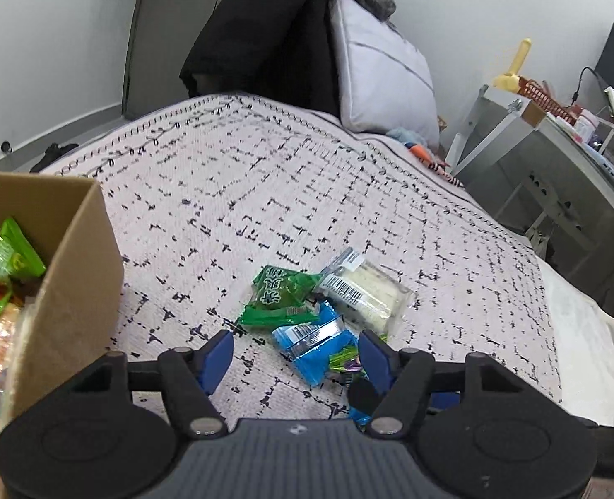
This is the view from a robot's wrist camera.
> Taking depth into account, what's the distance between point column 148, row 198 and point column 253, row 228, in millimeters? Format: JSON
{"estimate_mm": 104}
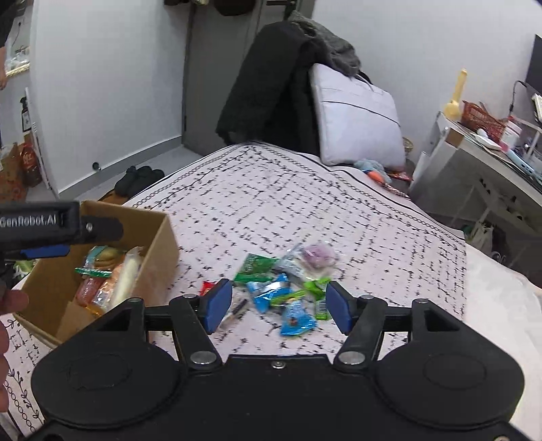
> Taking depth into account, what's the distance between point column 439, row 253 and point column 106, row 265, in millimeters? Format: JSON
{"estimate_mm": 589}
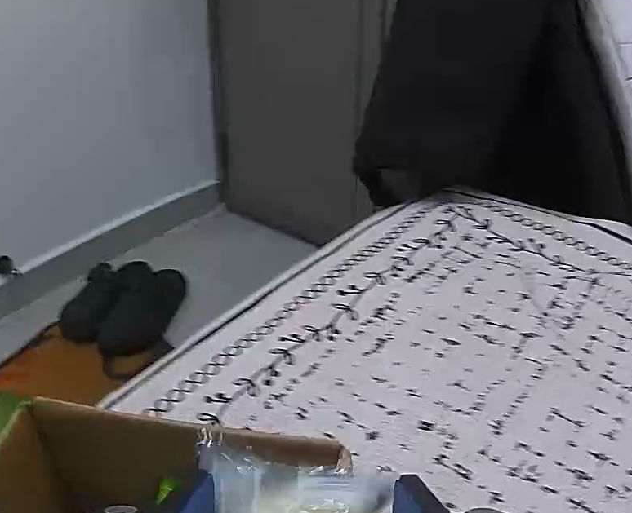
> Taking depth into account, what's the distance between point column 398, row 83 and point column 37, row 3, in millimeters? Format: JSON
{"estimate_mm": 889}
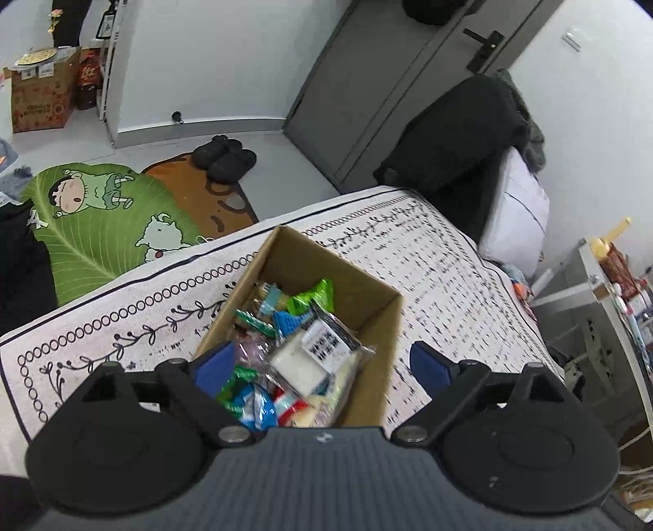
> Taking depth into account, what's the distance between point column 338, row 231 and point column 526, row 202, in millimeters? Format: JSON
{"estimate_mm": 533}
